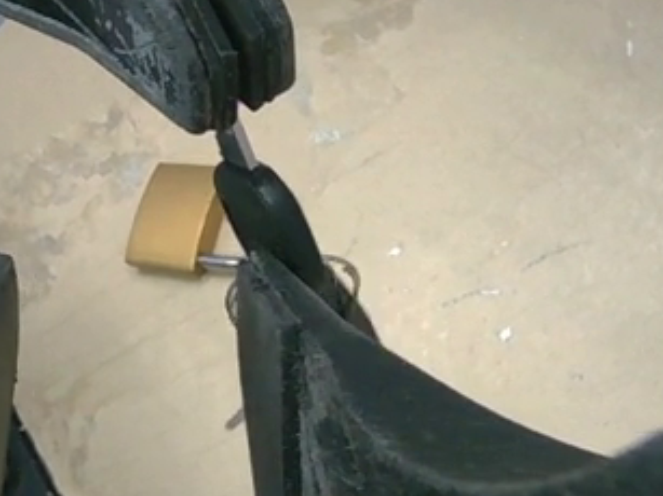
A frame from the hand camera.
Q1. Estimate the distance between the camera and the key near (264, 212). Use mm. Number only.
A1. 143

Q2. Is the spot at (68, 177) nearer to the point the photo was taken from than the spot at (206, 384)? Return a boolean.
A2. False

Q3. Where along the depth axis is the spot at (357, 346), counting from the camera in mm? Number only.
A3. 106

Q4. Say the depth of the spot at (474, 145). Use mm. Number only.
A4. 504

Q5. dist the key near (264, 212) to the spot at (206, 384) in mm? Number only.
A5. 379

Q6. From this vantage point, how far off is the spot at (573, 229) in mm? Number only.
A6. 466

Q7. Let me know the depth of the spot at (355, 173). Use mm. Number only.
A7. 525

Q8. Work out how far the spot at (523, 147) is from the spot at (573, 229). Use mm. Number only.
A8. 52

